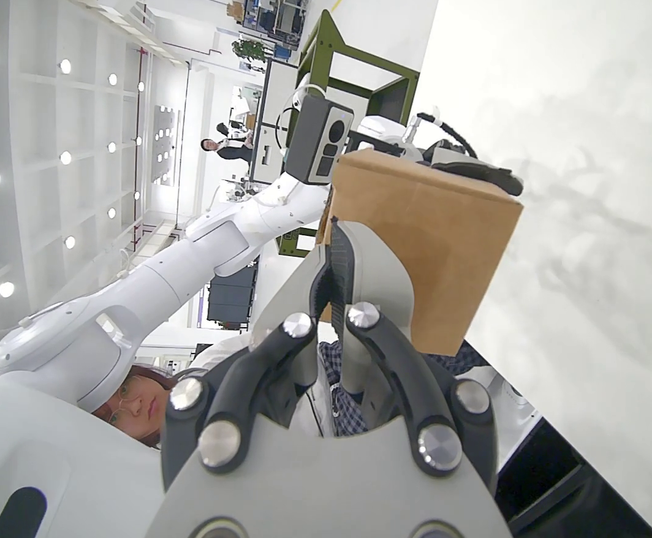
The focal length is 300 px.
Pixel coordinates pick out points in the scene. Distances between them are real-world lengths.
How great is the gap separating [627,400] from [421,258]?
0.262m

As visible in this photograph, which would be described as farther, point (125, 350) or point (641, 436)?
point (125, 350)

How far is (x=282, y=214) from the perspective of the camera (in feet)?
1.404

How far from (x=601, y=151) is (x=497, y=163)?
13.5cm

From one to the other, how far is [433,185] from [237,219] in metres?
0.398

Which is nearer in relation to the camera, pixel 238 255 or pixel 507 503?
pixel 238 255

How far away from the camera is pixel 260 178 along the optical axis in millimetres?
1682

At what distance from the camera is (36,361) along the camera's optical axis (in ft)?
1.048

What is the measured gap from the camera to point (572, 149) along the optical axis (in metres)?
0.276

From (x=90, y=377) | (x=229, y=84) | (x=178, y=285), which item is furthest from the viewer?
(x=229, y=84)

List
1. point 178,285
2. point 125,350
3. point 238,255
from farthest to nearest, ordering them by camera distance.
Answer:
point 238,255 > point 178,285 > point 125,350

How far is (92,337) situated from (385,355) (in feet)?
1.399

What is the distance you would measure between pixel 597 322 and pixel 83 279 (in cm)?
666.0

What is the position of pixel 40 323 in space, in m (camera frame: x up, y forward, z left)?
(-0.065, 0.341, 0.334)

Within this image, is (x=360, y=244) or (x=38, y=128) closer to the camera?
(x=360, y=244)

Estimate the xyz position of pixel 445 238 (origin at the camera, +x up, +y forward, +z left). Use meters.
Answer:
(0.016, 0.143, -0.060)

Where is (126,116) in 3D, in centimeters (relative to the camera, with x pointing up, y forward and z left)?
(317.9, 583.0, 419.8)

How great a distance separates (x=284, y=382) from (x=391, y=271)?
0.048 m

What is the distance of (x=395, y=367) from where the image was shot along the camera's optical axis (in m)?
0.074

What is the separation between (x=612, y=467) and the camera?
0.238 m

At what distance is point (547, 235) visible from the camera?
1.005 ft

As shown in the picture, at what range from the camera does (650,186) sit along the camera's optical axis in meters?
0.211

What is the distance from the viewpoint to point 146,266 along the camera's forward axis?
431mm
